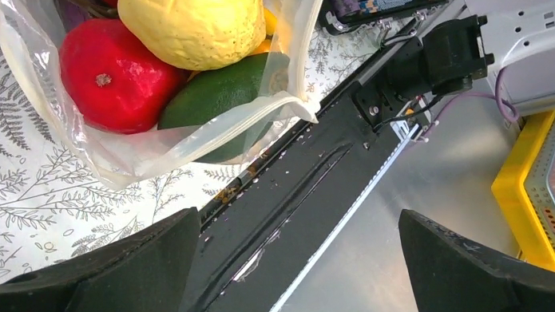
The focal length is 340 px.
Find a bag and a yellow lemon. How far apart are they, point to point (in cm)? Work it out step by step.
Bag: pixel (290, 3), depth ≈ 17.9 cm
Yellow lemon: pixel (194, 17), depth ≈ 16.7 cm
Gap across the image ≈ 4.8 cm
Depth gap = 17.9 - 16.7 = 1.2 cm
Total distance = √(gap across the image² + depth gap²) = √(4.8² + 1.2²) = 4.9 cm
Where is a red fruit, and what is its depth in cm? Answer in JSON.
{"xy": [120, 83], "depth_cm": 19.2}
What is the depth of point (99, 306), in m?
0.08
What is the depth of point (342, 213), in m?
0.46
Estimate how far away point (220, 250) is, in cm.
36.2
